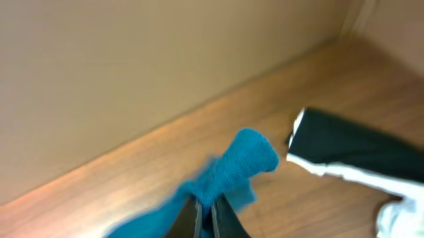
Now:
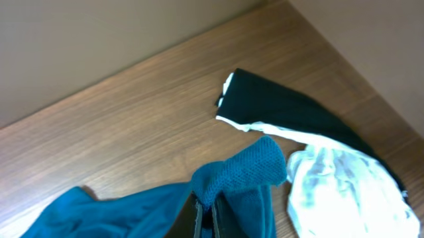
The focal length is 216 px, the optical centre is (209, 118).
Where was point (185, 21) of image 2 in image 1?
[254, 63]
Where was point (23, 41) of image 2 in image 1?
[124, 88]
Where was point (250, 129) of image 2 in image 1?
[325, 173]
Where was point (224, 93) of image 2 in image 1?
[294, 131]
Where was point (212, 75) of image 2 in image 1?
[282, 114]
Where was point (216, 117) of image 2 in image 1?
[287, 157]
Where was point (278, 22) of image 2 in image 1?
[353, 57]
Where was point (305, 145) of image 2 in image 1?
[402, 198]
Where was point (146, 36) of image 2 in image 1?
[218, 79]
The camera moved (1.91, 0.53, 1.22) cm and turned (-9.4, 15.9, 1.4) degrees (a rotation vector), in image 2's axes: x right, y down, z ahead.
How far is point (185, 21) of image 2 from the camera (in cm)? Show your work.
In image 1: (254, 63)
Lens distortion: small
With the camera's turn undone = (254, 63) rotated by (9.4, -15.9, -1.4) degrees = (192, 24)
Shift in x = 192 - 185 = 7 px, too small to triangulate
Estimated depth ~ 55.3 cm
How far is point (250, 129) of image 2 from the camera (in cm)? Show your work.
In image 1: (325, 173)
Lens distortion: small
With the camera's turn undone = (325, 173) rotated by (9.4, -15.9, -1.4) degrees = (255, 131)
Shift in x = 255 - 250 = 5 px, too small to triangulate
Estimated depth ~ 50.1 cm
